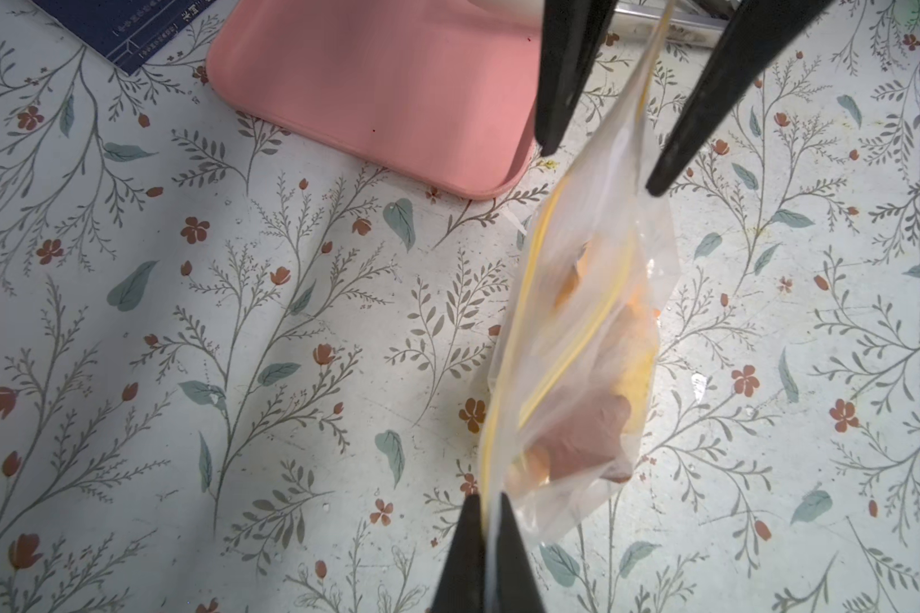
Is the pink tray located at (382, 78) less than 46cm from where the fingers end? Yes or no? Yes.
